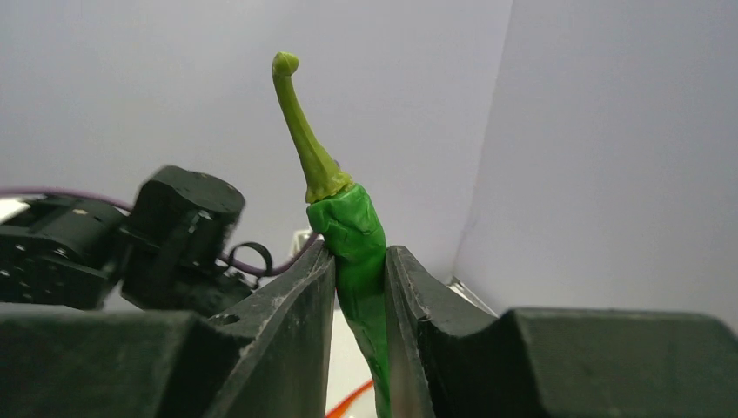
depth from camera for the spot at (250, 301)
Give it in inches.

Depth: 3.5 in.

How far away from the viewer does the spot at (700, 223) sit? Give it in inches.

I'd estimate 19.8 in.

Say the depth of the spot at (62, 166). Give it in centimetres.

The camera is 52.2 cm from the spot at (62, 166).

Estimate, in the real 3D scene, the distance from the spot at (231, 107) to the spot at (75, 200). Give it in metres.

My estimate is 0.334 m.

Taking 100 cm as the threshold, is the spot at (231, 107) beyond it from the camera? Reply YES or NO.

NO

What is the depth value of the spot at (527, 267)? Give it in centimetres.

76.7 cm or so.

